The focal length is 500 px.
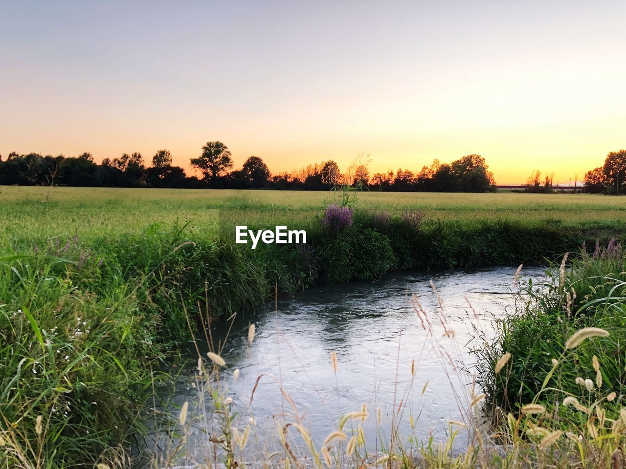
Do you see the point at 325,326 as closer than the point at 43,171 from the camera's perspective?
Yes

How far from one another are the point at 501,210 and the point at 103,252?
54.5 ft

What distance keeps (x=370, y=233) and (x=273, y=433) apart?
7.10 m

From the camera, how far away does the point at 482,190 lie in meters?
42.5

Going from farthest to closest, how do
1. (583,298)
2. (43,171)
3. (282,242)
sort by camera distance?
(43,171), (282,242), (583,298)

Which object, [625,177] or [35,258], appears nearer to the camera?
[35,258]

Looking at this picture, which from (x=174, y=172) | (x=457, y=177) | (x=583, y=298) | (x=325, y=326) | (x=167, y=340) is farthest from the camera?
(x=457, y=177)

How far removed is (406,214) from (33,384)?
968 centimetres

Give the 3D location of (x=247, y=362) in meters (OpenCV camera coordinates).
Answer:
(-0.70, 1.36, 5.32)

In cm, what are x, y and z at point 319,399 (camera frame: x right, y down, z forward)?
(6, 144, 435)

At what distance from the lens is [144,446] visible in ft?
11.1

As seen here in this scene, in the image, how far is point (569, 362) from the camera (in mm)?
3453

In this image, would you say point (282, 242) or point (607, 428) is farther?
point (282, 242)

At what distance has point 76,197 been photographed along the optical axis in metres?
18.7

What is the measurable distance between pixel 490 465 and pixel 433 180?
132 ft

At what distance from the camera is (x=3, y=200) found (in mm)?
16266

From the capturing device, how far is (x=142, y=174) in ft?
99.8

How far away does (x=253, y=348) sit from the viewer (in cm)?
588

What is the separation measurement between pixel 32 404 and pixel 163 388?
1764mm

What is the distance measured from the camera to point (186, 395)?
4.34m

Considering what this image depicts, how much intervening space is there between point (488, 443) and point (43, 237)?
5.67 m

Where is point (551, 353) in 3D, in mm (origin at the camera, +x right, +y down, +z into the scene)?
(1763, 881, 3703)

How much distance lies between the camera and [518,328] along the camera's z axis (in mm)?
4184
